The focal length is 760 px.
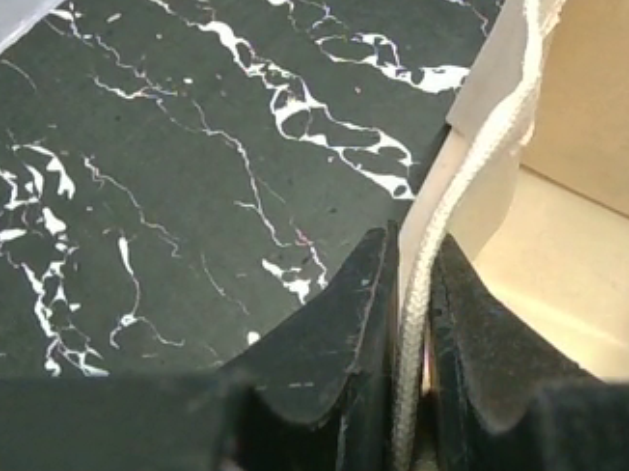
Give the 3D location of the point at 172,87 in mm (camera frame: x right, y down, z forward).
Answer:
(-71, -75, 389)

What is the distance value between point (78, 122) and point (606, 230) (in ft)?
0.864

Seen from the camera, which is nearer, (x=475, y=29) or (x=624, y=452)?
(x=624, y=452)

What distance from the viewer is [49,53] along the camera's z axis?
398 millimetres

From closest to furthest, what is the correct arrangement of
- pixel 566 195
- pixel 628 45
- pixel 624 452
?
pixel 624 452 → pixel 628 45 → pixel 566 195

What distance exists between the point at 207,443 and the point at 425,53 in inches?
14.56

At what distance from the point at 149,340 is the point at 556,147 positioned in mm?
203

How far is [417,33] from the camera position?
38.6 centimetres

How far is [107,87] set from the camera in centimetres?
39.2

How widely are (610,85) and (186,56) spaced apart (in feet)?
0.745

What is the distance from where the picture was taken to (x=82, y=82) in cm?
39.3

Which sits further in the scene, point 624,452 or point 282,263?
point 282,263

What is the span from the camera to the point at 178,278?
36.9 centimetres

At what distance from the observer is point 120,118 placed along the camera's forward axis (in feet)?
1.271

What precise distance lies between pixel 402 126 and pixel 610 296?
130 mm

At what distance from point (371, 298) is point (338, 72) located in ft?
0.967

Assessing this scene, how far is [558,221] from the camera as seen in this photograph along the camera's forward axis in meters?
0.348

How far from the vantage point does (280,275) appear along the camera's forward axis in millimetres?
366

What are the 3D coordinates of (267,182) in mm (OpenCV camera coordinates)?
(-22, -26, 375)

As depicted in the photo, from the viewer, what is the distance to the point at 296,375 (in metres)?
0.080

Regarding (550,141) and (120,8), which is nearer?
(550,141)

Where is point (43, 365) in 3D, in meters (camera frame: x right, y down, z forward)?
(-0.120, 0.057, 0.365)

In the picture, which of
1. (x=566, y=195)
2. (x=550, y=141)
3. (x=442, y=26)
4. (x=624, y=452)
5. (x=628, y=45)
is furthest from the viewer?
(x=442, y=26)
